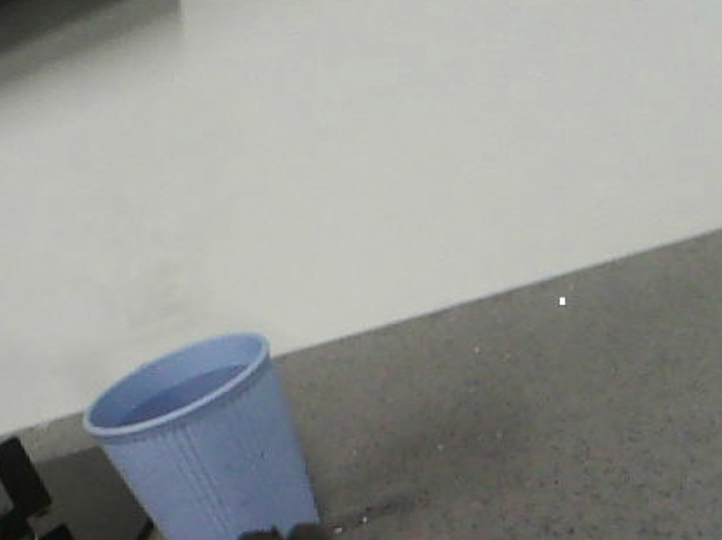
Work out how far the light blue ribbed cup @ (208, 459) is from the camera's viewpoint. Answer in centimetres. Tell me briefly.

The light blue ribbed cup @ (208, 459) lies at roughly 32.0 centimetres from the camera.

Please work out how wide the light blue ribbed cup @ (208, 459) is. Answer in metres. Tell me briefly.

Side to side, the width of the light blue ribbed cup @ (208, 459) is about 0.070 metres.

